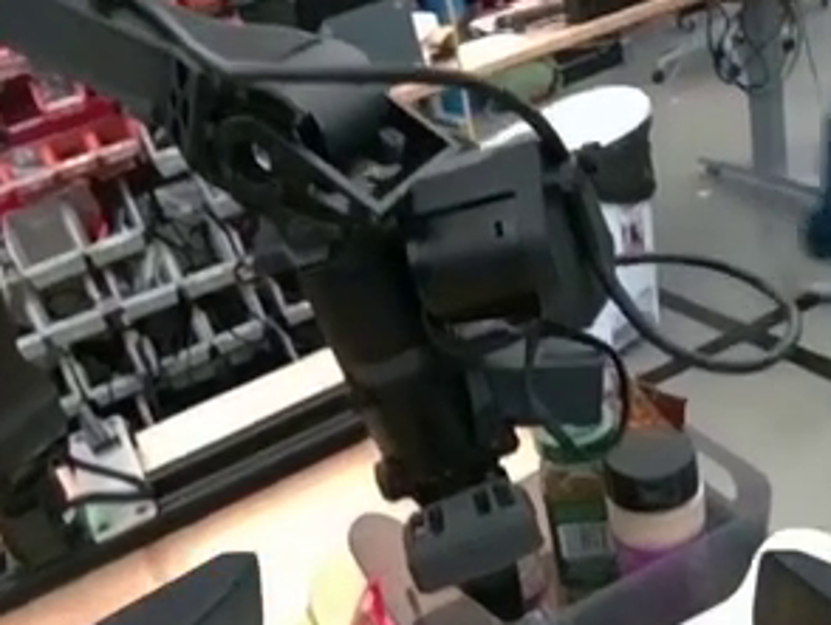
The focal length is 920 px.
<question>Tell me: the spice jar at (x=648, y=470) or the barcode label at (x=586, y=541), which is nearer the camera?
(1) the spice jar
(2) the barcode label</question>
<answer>(1)</answer>
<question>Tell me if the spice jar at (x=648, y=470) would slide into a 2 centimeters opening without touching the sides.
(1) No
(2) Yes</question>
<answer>(1)</answer>
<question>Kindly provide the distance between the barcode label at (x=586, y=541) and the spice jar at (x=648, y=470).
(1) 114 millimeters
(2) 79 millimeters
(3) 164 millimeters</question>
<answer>(2)</answer>
